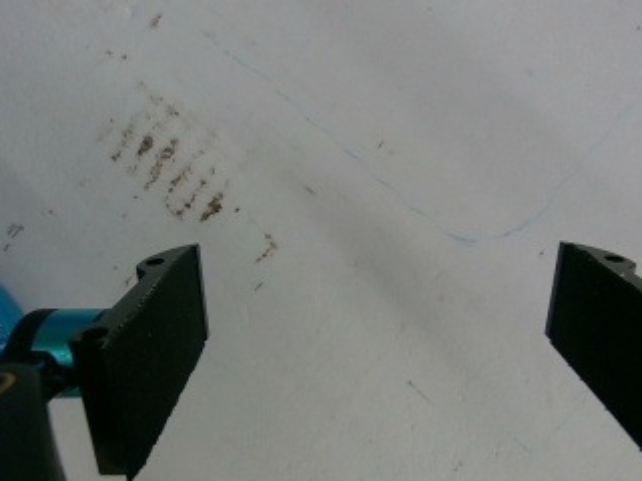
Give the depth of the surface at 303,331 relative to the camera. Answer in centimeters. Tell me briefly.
Looks like 20.8 cm.

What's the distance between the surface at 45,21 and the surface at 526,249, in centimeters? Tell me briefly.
Estimated: 25.9 cm.

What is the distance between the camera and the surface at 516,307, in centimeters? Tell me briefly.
It's about 19.8 cm away.

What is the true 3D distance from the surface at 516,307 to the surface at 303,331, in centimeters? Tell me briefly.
About 9.9 cm.

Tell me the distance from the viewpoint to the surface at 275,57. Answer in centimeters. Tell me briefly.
Roughly 20.7 cm from the viewpoint.

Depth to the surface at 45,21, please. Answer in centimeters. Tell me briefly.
Depth: 21.8 cm.

